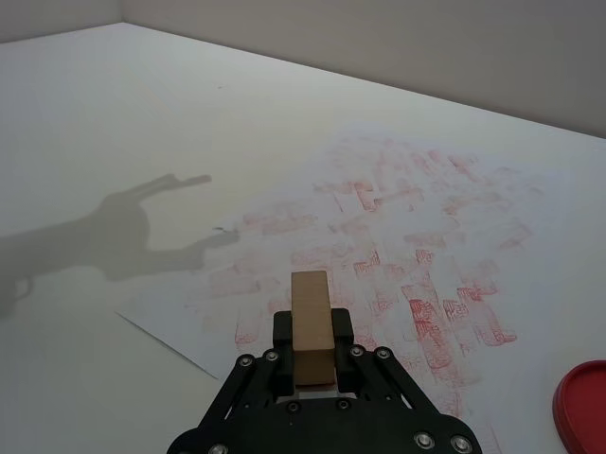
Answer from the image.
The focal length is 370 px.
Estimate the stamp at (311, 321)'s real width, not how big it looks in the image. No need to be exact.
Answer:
18 mm
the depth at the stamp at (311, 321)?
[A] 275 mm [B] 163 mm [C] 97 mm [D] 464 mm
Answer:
[B] 163 mm
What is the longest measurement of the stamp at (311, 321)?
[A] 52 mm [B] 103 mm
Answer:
[A] 52 mm
